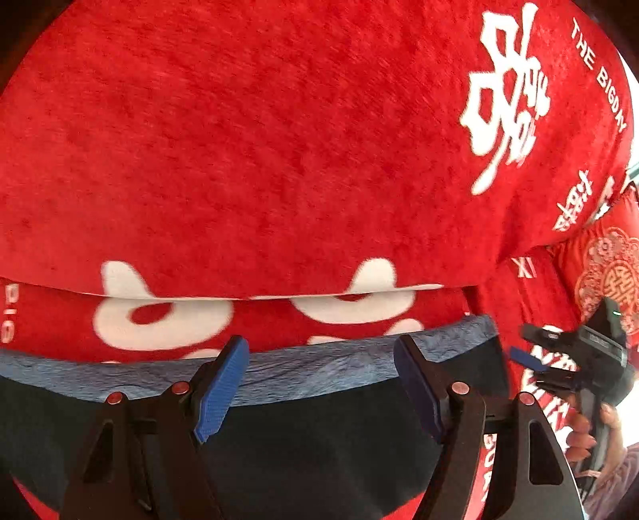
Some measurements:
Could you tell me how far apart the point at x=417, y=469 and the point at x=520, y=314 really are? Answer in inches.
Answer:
~13.0 in
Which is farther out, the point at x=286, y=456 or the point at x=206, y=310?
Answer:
That's the point at x=206, y=310.
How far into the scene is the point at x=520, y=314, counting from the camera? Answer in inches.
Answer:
Estimated at 12.9 in.
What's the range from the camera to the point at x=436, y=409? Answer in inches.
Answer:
Approximately 2.6 in.
